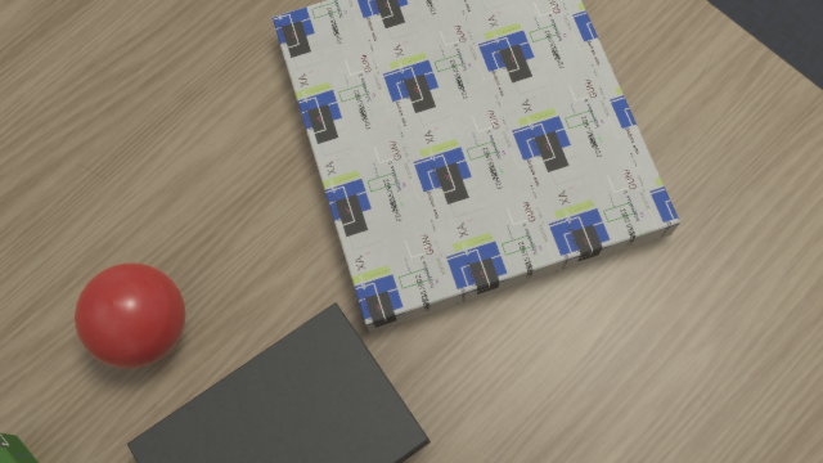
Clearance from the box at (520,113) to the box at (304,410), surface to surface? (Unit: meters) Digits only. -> 0.006
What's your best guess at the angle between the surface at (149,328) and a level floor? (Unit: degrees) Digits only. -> 49
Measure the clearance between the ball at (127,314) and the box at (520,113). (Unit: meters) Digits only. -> 0.091
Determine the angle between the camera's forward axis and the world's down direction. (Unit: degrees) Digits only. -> 18
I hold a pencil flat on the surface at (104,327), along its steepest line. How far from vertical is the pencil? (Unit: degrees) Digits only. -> 65
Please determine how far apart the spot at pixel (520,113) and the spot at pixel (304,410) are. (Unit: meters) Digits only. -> 0.204
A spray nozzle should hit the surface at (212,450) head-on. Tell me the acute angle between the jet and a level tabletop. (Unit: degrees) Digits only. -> 90
